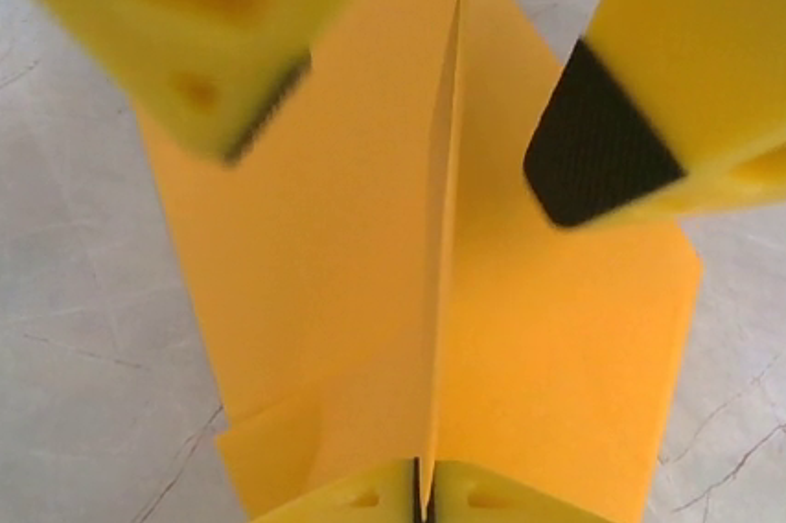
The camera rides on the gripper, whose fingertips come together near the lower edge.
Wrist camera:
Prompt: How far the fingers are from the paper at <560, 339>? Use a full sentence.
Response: The straight-line distance between the gripper tips and the paper at <560, 339> is 2.1 in.

